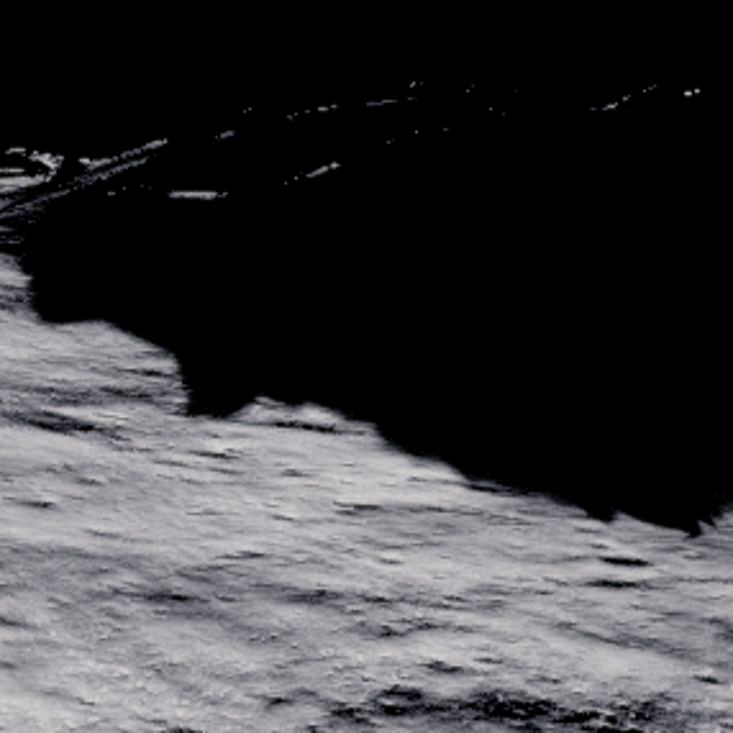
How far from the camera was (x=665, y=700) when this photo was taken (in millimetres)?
9784

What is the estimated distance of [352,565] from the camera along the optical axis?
12.9 m

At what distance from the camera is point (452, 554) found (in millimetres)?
13831

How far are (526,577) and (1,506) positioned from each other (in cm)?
906

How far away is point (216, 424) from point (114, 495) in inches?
235

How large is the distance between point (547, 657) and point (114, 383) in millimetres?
17001

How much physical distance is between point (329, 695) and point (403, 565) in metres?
4.14

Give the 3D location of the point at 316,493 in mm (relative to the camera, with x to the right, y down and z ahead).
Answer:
(-1028, 2644, 16388)

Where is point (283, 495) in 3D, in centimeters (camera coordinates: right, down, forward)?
(-167, 265, 1607)

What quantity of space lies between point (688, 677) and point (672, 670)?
0.22m

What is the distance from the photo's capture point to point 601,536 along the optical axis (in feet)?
49.3

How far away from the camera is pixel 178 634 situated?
402 inches

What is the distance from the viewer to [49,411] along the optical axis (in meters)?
20.1

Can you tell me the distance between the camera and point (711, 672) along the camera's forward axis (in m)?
10.6

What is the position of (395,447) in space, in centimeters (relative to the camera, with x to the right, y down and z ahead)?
(68, 208, 1989)

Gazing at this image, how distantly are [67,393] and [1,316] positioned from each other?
12.5 metres

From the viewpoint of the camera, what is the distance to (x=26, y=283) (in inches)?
1598

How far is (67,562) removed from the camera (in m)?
11.9
